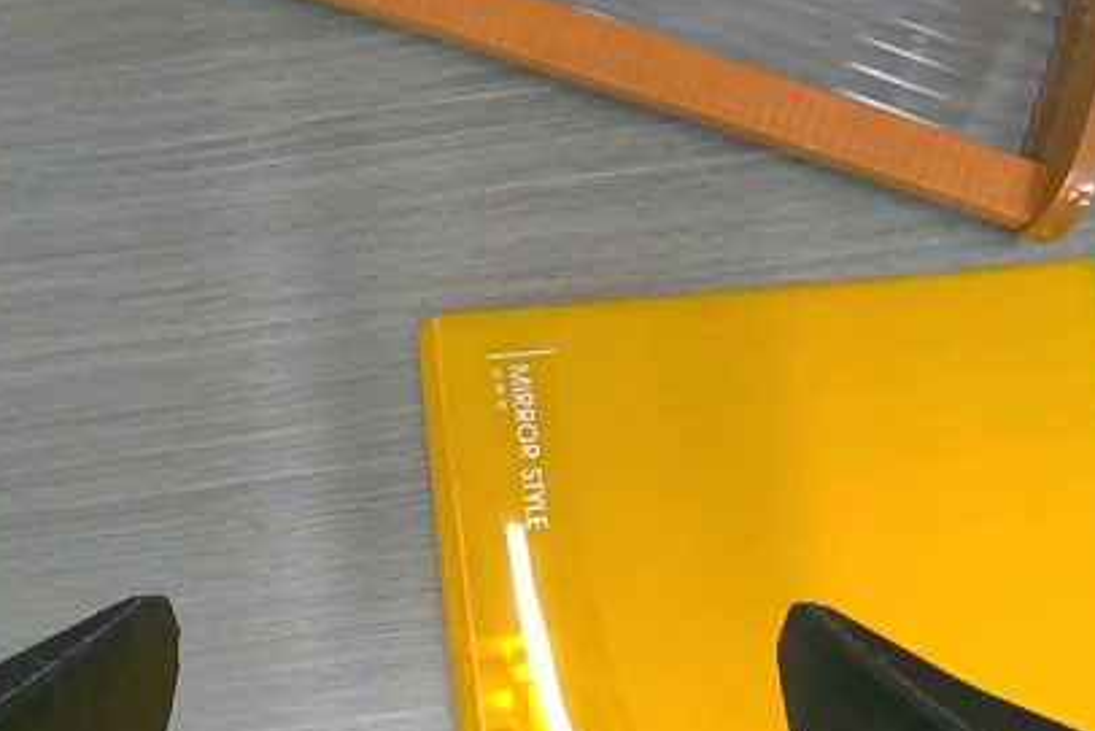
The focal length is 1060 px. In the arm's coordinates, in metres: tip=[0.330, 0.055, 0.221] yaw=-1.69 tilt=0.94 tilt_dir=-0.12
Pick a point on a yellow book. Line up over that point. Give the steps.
Yellow book: at (902, 451)
Going straight down, the gripper lands at: (481, 585)
Error right in the image ≈ 0.139 m
Error up in the image ≈ 0.045 m
Image right, in the arm's axes = (cos(yaw), sin(yaw)) = (cos(-1.69), sin(-1.69)) = (-0.119, -0.993)
Image up, in the arm's axes = (-sin(yaw), cos(yaw)) = (0.993, -0.119)
Move = error right × image right + error up × image up = 0.139 × (-0.119, -0.993) + 0.045 × (0.993, -0.119) = (0.028, -0.143) m
Target = tip + move = (0.330, 0.055) + (0.028, -0.143) = (0.358, -0.088) m
Distance to move = √(0.028² + (-0.143)²) = 0.146 m
Lined up to begin with (within 0.02 m)? 0.146 ≥ 0.02, so no
